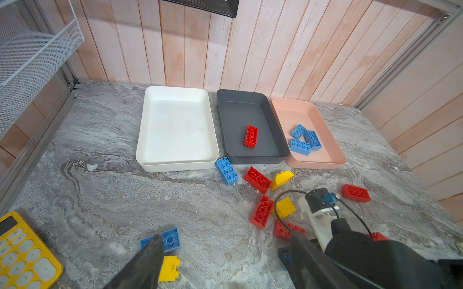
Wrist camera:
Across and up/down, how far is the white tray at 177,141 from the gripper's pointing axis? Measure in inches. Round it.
Go 5 inches left and 4 inches down.

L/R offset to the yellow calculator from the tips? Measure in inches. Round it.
11 inches left, roughly.

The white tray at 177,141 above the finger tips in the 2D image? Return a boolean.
True.

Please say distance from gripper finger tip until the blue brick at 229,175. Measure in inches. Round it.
roughly 12 inches

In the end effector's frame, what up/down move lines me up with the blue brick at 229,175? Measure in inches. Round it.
It's 6 inches down in the gripper's frame.

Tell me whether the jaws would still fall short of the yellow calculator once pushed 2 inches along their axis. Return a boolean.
true

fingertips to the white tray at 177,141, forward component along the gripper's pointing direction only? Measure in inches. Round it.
The white tray at 177,141 is 14 inches ahead.

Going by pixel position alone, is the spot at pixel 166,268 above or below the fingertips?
The spot at pixel 166,268 appears below the fingertips in the frame.

